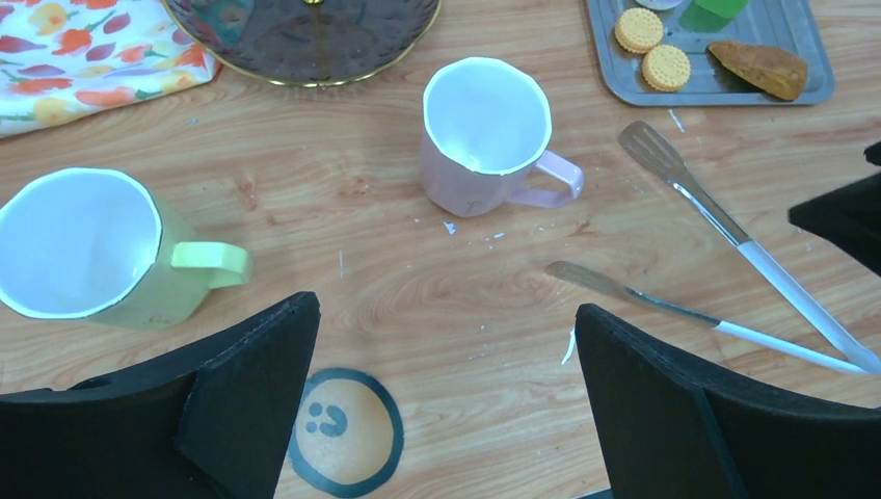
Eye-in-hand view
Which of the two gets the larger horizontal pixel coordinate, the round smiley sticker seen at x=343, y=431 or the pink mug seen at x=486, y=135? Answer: the pink mug
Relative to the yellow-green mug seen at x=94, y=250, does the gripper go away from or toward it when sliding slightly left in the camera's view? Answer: toward
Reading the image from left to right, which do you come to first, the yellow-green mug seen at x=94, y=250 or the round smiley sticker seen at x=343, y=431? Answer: the yellow-green mug
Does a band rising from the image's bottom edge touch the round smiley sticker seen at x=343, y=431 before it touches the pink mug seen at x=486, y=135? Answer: yes
